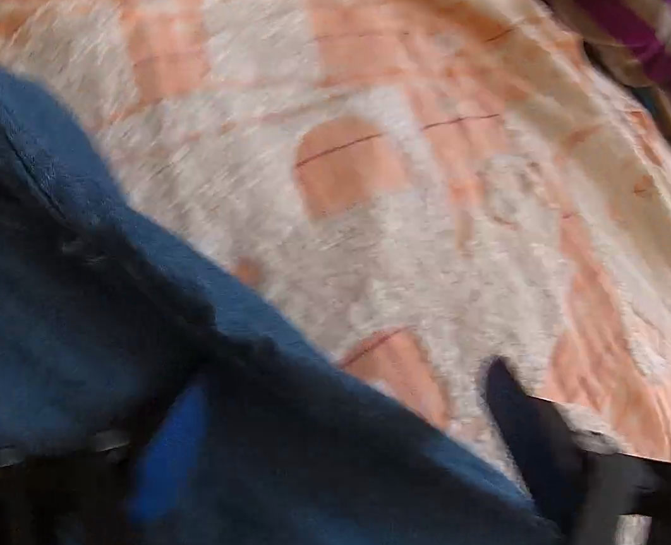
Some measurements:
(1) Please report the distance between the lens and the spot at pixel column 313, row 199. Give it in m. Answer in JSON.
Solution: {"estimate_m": 0.153}
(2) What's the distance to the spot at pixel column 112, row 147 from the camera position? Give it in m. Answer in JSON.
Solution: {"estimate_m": 0.131}
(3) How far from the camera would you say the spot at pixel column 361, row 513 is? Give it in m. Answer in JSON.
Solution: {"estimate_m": 0.101}
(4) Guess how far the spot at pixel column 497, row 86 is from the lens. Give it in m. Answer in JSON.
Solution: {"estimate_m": 0.235}
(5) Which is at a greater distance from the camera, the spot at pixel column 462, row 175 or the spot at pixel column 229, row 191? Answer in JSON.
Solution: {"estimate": "spot at pixel column 462, row 175"}
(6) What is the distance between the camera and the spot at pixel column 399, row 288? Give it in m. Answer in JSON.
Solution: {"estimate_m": 0.150}
